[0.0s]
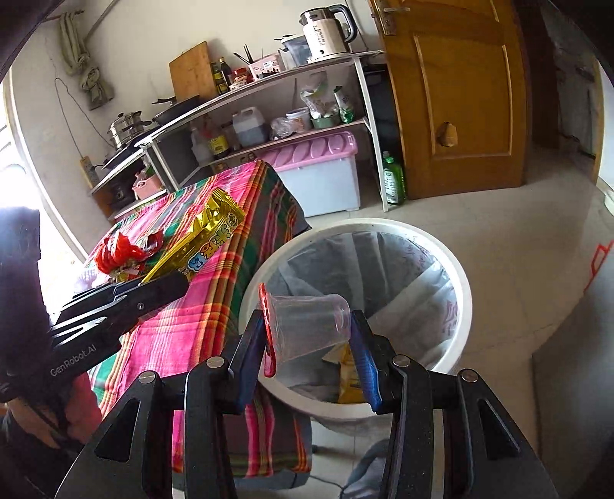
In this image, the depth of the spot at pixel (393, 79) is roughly 27 inches.
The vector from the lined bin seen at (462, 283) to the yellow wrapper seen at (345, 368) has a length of 7 inches.
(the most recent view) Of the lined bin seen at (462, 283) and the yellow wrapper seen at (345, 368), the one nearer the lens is the lined bin.
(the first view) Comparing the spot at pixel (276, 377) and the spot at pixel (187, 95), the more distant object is the spot at pixel (187, 95).
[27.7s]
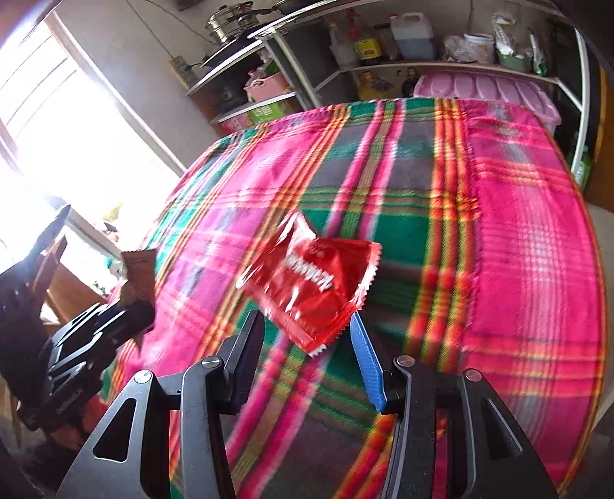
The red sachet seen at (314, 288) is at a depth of 5 inches.
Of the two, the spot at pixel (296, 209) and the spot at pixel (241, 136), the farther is the spot at pixel (241, 136).
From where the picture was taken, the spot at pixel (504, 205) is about 4 inches away.
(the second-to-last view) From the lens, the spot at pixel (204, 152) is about 47 inches away.
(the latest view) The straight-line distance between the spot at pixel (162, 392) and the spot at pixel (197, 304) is 5 inches.
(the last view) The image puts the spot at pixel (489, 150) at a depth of 5 inches.
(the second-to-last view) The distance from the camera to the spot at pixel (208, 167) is 53 inches.
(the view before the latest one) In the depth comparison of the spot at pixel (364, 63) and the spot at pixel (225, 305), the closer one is the spot at pixel (225, 305).
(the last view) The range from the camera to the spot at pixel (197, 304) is 8 inches.
